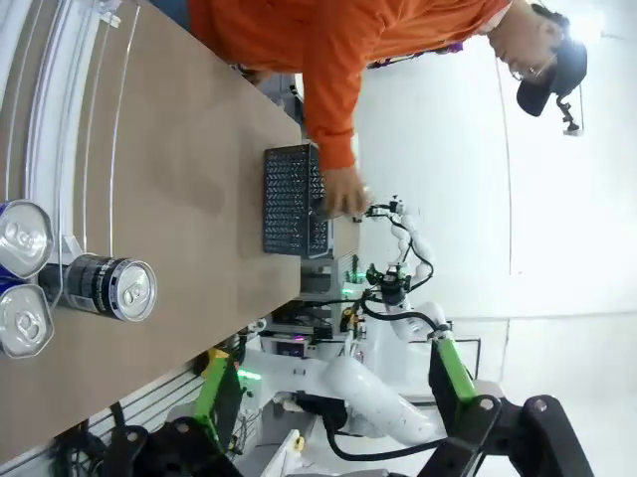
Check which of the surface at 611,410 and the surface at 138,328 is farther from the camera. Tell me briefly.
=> I think the surface at 611,410.
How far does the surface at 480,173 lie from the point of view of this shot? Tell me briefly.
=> I'd estimate 3.90 m.
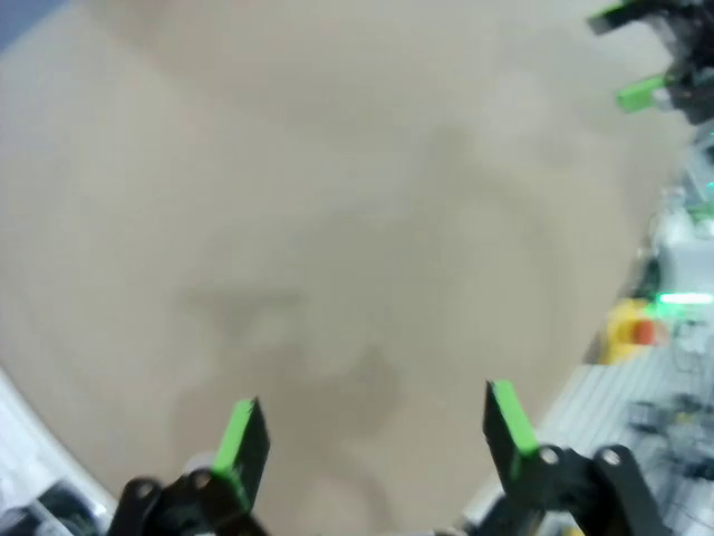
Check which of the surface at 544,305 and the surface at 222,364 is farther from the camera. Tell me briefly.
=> I think the surface at 544,305.
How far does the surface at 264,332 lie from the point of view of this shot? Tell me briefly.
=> I'd estimate 0.27 m.
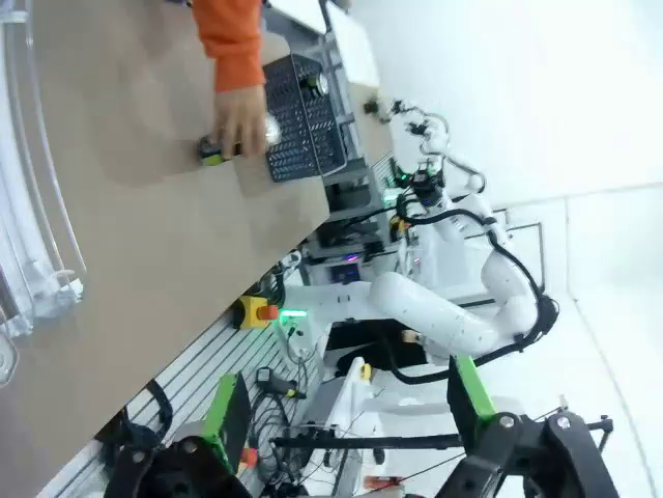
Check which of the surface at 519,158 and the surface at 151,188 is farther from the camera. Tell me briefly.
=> I think the surface at 519,158.
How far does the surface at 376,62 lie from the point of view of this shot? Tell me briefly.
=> I'd estimate 3.78 m.
